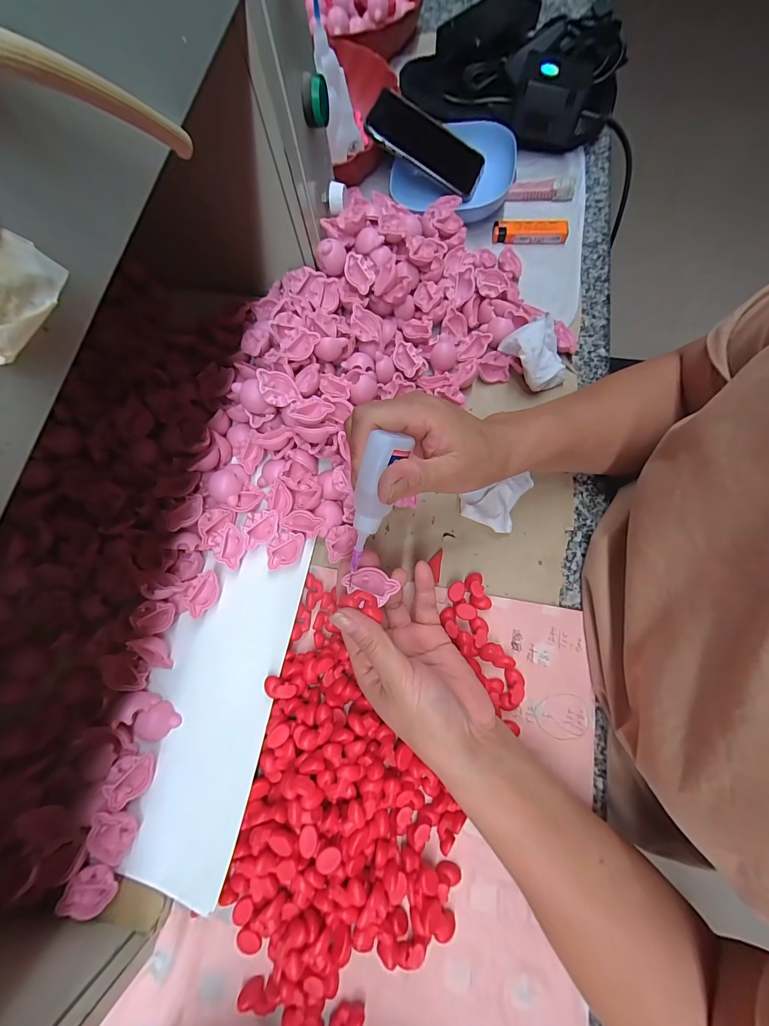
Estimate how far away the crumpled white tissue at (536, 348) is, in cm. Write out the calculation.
Opposite edges: (522, 326), (554, 387)
True size ≈ 6.8 cm
Size in the image = sqrt((554 - 522)^2 + (387 - 326)^2) = 69 px
Focal length ≈ 360 px
Depth = focal length * true size / size in the image = 360 * 6.8 / 69 = 35.5 cm
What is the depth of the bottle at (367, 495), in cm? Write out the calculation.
Opposite edges: (399, 434), (351, 570)
True size ≈ 8.6 cm
Size in the image = sqrt((399 - 351)^2 + (570 - 434)^2) = 144 px
Depth = focal length * true size / size in the image = 360 * 8.6 / 144 = 21.5 cm
